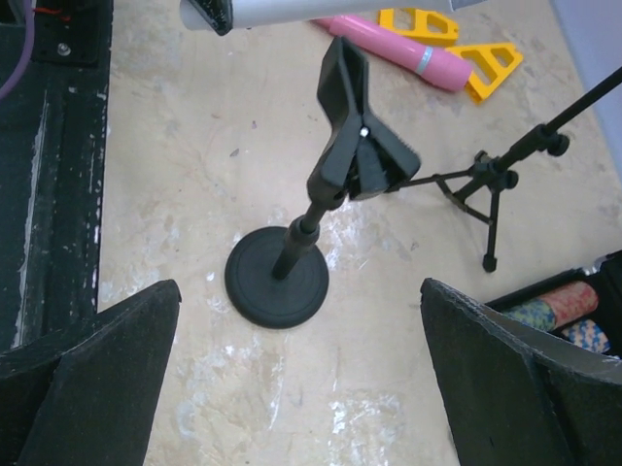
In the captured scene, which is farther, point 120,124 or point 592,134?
point 592,134

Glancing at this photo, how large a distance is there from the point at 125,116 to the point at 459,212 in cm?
41.7

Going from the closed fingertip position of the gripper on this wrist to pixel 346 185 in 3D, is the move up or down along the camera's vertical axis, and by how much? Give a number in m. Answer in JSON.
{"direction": "up", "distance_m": 0.051}

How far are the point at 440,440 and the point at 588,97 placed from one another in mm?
346

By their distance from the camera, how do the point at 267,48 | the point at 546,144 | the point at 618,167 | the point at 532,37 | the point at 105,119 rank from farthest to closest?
the point at 532,37 > the point at 618,167 > the point at 267,48 > the point at 105,119 > the point at 546,144

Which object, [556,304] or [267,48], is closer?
[556,304]

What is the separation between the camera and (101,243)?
1.376 feet

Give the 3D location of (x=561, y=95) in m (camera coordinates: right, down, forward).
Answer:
(0.390, -0.214, 0.663)

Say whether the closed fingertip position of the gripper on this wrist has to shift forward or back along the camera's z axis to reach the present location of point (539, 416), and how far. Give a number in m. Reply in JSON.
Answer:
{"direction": "back", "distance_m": 0.072}

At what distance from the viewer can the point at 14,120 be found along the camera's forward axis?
1.427 feet

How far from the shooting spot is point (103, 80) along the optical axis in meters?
0.481

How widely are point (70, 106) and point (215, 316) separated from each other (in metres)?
0.284

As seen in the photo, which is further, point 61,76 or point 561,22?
point 561,22

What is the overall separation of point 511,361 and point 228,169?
43.0 cm

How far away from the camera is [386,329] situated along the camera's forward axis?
0.459 m

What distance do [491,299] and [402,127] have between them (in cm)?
24.5

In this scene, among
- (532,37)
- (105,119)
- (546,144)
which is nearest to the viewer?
(546,144)

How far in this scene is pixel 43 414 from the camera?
7.0 cm

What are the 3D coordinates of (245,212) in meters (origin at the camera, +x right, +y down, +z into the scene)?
(-0.073, -0.023, 0.468)

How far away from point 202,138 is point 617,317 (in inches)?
20.72

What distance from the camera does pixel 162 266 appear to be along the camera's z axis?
1.397 ft

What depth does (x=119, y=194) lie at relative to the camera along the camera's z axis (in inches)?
17.37

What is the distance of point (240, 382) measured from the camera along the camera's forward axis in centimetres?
40.5

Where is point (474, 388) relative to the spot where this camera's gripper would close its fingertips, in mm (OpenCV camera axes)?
(45, 10, -44)

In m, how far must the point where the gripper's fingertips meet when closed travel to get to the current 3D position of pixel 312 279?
0.298

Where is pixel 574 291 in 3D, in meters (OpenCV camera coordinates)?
(0.300, 0.067, 0.481)

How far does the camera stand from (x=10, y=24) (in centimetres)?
47.3
